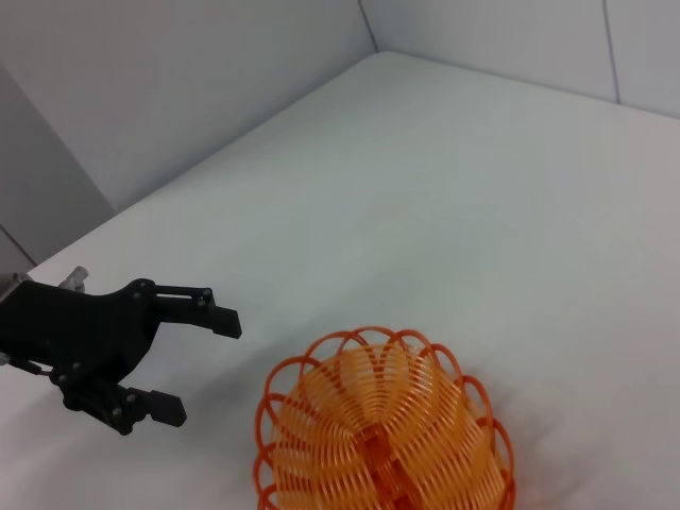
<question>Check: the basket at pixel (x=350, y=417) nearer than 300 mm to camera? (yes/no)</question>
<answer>no</answer>
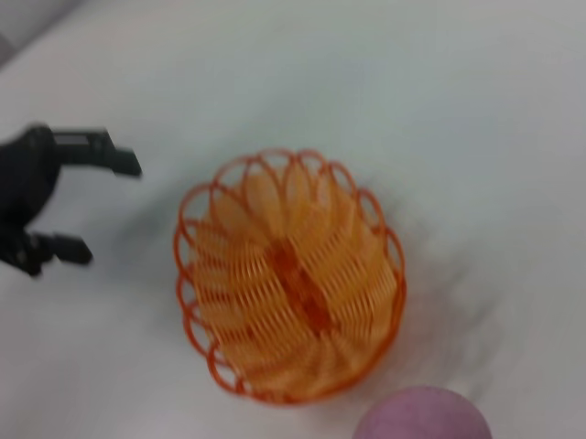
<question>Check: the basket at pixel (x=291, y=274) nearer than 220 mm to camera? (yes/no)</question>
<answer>no</answer>
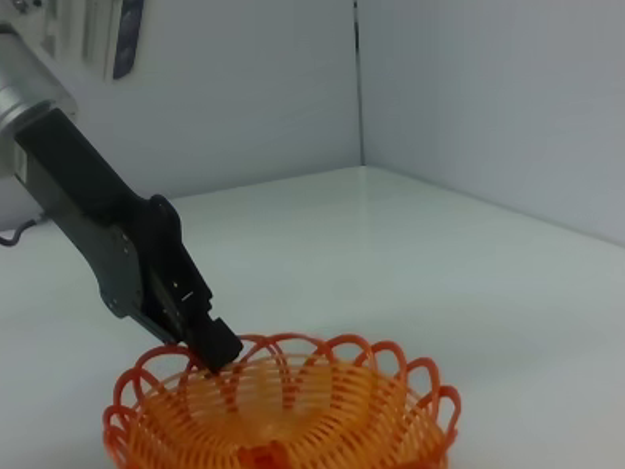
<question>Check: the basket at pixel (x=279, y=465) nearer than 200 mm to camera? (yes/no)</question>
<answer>no</answer>
